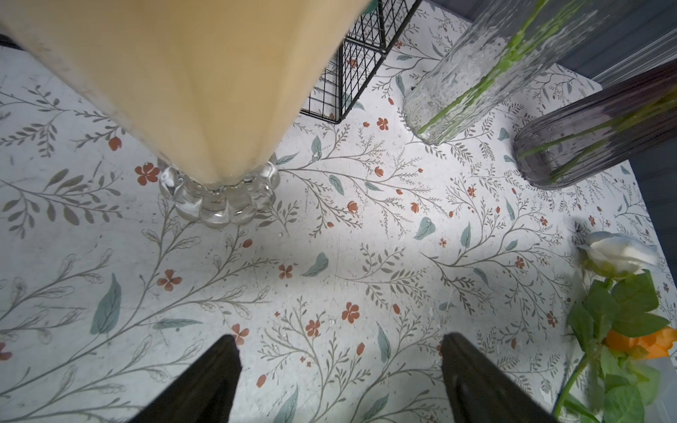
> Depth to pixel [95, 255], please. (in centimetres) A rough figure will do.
16 centimetres
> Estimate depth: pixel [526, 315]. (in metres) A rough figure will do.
0.28 metres
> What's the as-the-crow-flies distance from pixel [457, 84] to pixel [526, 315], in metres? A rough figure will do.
0.26 metres
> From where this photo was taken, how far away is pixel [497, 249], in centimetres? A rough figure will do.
29 centimetres
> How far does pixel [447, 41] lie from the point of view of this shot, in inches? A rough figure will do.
15 inches
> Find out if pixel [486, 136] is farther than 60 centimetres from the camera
No
